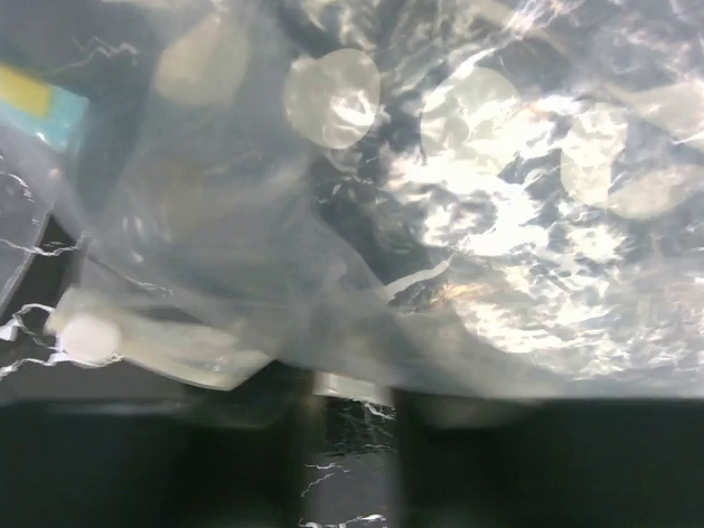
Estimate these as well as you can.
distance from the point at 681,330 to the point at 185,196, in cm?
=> Roughly 17.5 cm
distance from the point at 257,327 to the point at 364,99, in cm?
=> Roughly 8.4 cm
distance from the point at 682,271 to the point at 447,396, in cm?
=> Roughly 11.5 cm
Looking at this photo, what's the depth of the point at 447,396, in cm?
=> Roughly 8.0 cm
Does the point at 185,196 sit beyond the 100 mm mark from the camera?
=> Yep
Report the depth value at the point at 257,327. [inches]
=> Roughly 6.1 in
